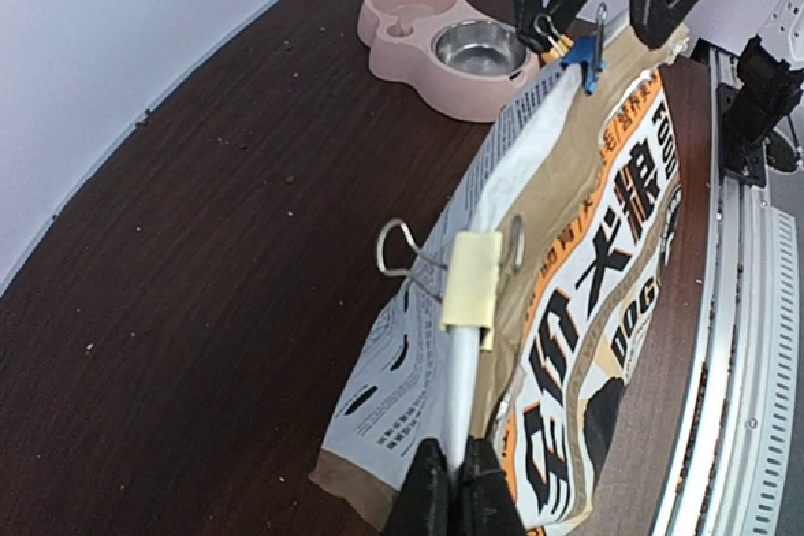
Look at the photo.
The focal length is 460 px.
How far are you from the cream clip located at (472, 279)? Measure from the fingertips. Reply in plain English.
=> My estimate: 4.1 cm.
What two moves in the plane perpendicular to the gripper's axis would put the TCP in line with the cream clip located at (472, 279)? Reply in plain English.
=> Move 0.4 cm to the right and 3.3 cm up.
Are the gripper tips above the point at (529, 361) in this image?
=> No.
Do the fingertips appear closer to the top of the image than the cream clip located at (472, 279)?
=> No.
